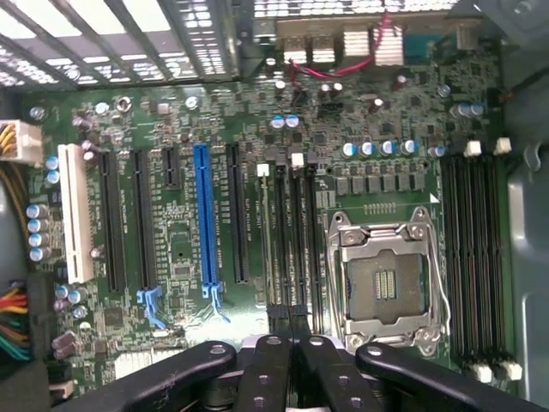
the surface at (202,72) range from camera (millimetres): 208
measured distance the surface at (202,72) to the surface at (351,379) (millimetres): 189
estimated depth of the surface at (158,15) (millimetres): 144
